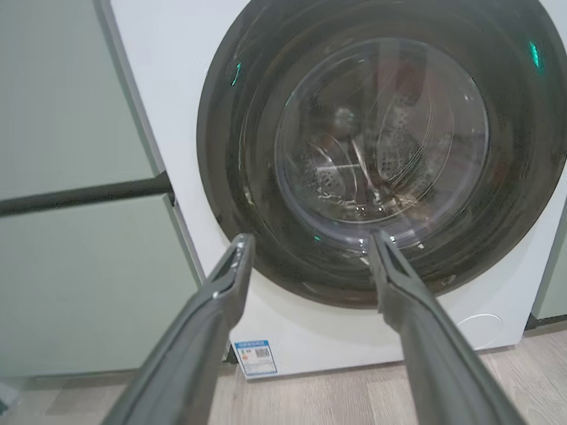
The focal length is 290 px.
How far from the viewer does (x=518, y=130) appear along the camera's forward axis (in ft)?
1.106

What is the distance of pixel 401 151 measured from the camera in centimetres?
41.2

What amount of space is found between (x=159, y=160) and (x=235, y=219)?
131mm

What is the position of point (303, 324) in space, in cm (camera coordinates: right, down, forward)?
(3.8, 20.9, 54.2)

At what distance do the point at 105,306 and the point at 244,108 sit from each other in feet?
1.471

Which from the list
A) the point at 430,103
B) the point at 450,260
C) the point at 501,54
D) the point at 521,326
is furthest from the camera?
the point at 521,326

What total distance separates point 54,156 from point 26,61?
0.397ft

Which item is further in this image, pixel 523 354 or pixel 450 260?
pixel 523 354

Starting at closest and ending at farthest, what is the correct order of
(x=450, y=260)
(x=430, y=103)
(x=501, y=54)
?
(x=501, y=54) < (x=430, y=103) < (x=450, y=260)

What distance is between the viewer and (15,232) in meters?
0.487

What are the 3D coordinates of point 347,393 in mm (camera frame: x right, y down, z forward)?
(130, 369, 582)

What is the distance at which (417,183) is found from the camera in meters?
0.430

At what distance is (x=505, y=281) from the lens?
47.5 centimetres

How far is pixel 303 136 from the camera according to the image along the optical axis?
40.1cm

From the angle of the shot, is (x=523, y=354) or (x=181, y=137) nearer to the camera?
(x=181, y=137)

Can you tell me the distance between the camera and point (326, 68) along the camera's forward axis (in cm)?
35.2

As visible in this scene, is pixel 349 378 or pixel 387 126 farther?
pixel 349 378

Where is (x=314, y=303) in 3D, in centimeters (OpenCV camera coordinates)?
(5.5, 16.1, 51.3)

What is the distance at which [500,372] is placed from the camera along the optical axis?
54.4 centimetres

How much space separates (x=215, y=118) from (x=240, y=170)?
0.071 metres

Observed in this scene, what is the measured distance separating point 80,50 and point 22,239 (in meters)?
0.322

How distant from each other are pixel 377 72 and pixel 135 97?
307 millimetres

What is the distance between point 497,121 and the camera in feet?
1.125
